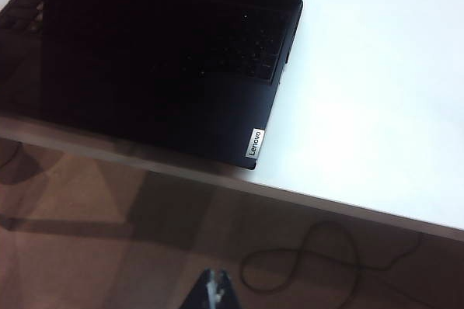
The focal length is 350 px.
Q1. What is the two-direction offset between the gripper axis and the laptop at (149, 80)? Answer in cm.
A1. Left by 9.8 centimeters / down by 6.5 centimeters

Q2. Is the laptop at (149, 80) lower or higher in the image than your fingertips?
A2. Higher

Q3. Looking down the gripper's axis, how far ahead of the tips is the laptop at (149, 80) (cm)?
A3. About 28.1 centimeters

